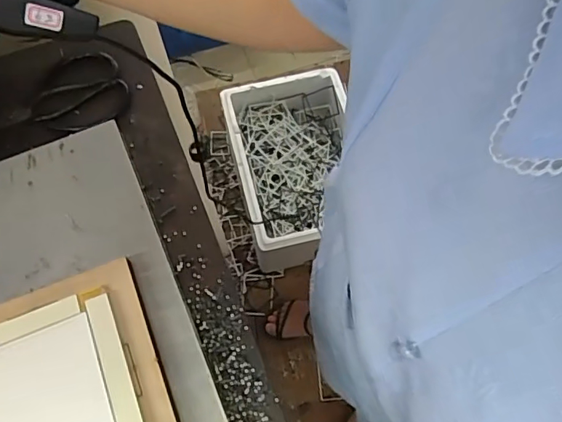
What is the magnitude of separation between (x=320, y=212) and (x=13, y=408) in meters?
1.018

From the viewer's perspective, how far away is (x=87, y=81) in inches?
20.51

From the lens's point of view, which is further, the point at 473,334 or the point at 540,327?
the point at 473,334

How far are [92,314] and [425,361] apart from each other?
25.0cm

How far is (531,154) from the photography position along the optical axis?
19.8 centimetres

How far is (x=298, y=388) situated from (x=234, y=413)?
894mm

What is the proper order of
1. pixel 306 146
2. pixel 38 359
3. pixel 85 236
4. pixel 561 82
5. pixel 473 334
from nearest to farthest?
pixel 561 82
pixel 473 334
pixel 38 359
pixel 85 236
pixel 306 146

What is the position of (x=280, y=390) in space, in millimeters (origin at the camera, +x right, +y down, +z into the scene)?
(-2, 451, 1234)

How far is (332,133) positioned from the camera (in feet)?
4.733

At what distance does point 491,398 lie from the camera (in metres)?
0.240

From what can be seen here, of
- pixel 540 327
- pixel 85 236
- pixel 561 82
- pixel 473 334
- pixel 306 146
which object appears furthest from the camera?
pixel 306 146

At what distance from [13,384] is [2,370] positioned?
0.014 m

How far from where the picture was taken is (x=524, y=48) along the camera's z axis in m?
0.214

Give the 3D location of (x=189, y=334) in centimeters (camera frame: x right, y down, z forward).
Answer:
(-7.5, 10.0, 39.7)

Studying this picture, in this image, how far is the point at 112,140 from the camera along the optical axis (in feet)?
1.563

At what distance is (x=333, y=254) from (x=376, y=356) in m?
0.158

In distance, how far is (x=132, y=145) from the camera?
49.9 centimetres

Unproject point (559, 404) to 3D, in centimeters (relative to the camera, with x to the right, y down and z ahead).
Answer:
(12.1, 8.4, 21.6)

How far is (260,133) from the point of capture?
1.389 meters

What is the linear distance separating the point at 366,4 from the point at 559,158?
156 mm

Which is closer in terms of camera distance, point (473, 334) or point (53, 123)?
point (473, 334)

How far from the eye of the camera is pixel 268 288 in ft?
4.469

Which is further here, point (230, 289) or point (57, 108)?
point (57, 108)
